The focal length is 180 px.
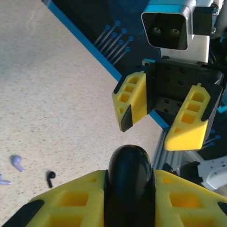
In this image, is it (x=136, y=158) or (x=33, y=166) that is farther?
(x=33, y=166)

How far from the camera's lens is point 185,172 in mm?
500

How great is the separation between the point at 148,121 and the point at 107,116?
0.203 metres

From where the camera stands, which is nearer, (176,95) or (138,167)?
(138,167)

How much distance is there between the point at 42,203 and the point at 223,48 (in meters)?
0.289

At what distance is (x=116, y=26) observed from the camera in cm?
68.2

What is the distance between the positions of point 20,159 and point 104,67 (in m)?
0.470

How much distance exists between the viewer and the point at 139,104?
0.652 feet

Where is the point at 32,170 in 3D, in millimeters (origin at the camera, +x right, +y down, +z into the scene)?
(-159, 113, 372)

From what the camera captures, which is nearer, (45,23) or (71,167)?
(71,167)

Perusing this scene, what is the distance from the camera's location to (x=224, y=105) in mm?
666

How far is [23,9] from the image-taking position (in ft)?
1.949

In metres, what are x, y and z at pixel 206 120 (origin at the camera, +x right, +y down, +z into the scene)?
(0.076, 0.006, 0.144)

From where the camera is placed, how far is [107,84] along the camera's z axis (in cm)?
66.8

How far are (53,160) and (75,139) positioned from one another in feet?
0.266

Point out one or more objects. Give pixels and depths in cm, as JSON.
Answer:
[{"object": "round black charging case", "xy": [130, 178], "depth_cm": 7.3}]

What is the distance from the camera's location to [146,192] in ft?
0.234

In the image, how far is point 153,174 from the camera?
0.265 ft
